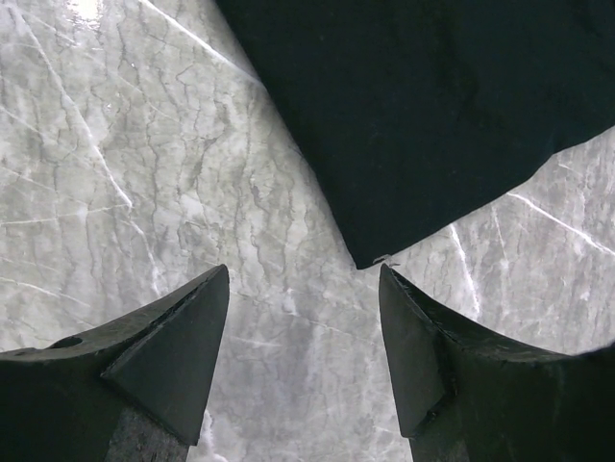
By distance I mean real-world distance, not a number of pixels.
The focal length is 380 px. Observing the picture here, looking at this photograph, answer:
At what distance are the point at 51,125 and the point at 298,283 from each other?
14.2 cm

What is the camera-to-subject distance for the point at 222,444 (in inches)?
8.95

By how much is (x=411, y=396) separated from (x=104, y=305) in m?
0.162

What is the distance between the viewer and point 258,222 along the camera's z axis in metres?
0.201

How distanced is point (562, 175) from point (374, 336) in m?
0.160

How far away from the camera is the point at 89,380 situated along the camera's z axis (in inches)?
2.40

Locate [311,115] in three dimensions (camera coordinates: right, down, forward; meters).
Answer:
(-0.002, -0.056, 0.187)

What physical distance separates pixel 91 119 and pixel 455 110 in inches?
7.15

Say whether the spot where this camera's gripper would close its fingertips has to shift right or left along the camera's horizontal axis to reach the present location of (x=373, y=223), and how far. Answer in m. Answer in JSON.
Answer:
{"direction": "right", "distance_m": 0.038}

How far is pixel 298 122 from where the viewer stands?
0.186m

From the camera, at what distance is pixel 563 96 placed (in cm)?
21.7

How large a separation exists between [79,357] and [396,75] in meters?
0.183

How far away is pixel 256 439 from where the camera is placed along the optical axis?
0.761 feet

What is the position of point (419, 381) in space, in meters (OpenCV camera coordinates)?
(0.025, 0.037, 0.091)

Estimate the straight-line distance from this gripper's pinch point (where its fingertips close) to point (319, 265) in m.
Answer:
0.067

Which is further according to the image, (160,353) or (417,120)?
(417,120)

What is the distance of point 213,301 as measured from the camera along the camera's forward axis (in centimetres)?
13.2

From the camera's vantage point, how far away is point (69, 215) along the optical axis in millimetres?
178

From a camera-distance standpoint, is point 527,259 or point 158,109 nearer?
point 158,109

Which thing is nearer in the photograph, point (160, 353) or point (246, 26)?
point (160, 353)

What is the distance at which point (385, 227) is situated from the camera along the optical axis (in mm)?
213

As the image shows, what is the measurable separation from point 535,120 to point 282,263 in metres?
0.166

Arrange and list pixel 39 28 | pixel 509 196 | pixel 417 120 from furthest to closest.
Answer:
pixel 509 196
pixel 417 120
pixel 39 28

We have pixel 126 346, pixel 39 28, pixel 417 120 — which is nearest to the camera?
pixel 126 346

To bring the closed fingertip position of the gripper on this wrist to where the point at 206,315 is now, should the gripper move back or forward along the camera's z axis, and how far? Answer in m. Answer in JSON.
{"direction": "back", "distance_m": 0.027}

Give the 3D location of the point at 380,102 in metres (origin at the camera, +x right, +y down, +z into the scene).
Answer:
(0.033, -0.065, 0.194)

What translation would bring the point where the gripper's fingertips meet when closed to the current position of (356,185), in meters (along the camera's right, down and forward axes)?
(0.028, -0.042, 0.054)
